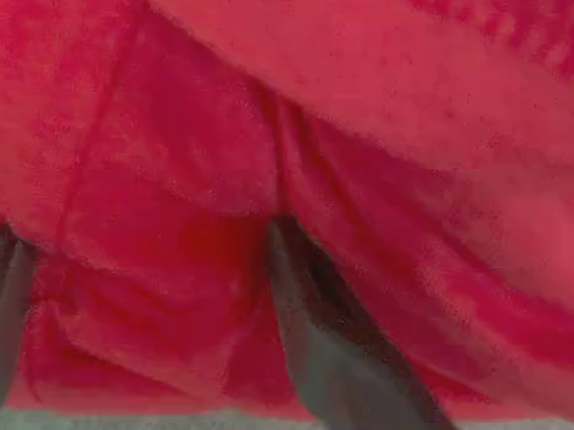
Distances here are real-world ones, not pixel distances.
distance from point (115, 241) to point (455, 149) is roughly 5 cm
The z-distance from the camera to point (407, 316) is 9 cm.
From the viewpoint of this photo, point (115, 241) is 9 cm away.
